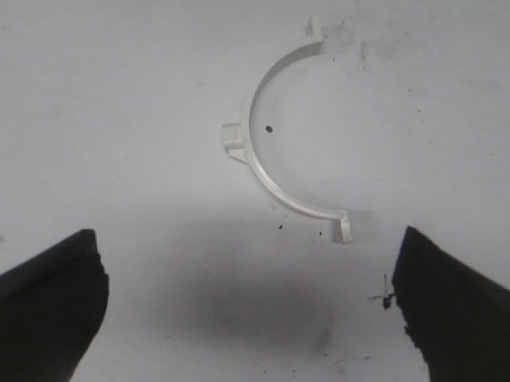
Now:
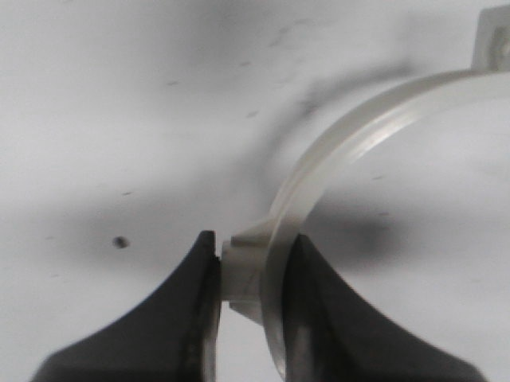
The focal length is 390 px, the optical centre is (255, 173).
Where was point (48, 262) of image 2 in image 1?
[224, 142]
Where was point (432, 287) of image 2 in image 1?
[457, 162]
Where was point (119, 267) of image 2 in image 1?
[262, 146]
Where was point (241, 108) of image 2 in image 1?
[327, 57]
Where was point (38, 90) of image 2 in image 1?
[229, 52]
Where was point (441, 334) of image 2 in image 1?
[472, 197]
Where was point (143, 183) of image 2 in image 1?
[277, 97]
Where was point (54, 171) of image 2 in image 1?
[232, 91]
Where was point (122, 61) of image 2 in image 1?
[269, 37]
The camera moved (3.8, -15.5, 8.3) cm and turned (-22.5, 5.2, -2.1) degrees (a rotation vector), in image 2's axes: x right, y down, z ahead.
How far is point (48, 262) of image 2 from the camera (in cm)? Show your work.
In image 1: (224, 142)
Lens distortion: small
Without the rotation = (224, 142) rotated by (22.5, -5.2, 2.1) degrees = (186, -30)
Shift in y = -30 − 262 = -292 px
Pixels from centre = -30 − 173 = -203 px
Depth = (focal length × move down − pixels from centre × move ahead) ÷ shift = (390 × (-15.5) − (-203) × 8.3) ÷ (-292) = (-6045 − (-1684.9)) ÷ (-292) = -4360.1 ÷ (-292) = 14.9 cm
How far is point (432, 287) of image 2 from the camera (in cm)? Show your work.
In image 1: (457, 162)
Lens distortion: small
Without the rotation = (457, 162) rotated by (22.5, -5.2, 2.1) degrees = (432, 10)
Shift in y = 10 − 287 = -277 px
Pixels from centre = 10 − 173 = -163 px
Depth = (focal length × move down − pixels from centre × move ahead) ÷ shift = (390 × (-15.5) − (-163) × 8.3) ÷ (-277) = (-6045 − (-1352.9)) ÷ (-277) = -4692.1 ÷ (-277) = 16.9 cm
